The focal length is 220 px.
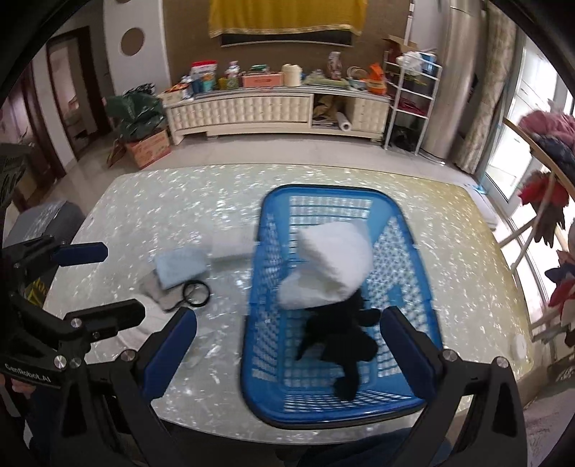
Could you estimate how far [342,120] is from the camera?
57.76 inches

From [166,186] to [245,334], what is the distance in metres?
0.493

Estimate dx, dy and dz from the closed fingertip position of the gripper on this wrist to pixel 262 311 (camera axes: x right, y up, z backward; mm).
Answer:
(-26, -26, -66)

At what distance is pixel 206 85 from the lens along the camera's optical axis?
1195 millimetres

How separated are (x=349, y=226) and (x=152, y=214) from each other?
42.7 cm

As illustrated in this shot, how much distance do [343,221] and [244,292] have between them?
0.590ft

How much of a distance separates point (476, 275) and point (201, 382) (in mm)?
536

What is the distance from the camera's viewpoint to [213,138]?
1555mm

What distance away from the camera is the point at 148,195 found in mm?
478

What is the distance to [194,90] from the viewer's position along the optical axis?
1.222m

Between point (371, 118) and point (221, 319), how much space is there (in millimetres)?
1675

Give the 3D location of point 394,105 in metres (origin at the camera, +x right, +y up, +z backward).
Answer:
(0.755, 0.994, -1.222)

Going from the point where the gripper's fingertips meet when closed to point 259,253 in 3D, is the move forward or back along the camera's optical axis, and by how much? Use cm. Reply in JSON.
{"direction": "forward", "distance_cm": 8.7}

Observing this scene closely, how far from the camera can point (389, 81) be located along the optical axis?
116.8cm

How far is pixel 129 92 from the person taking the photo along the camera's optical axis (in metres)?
1.088

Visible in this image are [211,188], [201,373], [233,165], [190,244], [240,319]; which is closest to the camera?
[201,373]

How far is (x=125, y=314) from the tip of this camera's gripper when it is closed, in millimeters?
100

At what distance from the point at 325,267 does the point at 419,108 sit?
1828 mm

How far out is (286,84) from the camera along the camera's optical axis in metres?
1.213

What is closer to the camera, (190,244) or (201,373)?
(201,373)

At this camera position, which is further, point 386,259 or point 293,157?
point 293,157

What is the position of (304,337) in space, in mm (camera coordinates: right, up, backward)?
(19, -115, -255)

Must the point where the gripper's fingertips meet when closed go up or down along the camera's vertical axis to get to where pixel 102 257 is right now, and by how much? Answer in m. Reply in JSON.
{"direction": "up", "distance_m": 0.025}

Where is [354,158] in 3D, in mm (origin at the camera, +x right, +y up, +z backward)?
(442, 583, -1372)

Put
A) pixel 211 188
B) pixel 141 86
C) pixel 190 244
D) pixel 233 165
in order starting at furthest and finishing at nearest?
pixel 141 86
pixel 233 165
pixel 211 188
pixel 190 244

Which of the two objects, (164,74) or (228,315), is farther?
(164,74)

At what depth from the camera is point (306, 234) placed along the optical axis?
0.227 meters
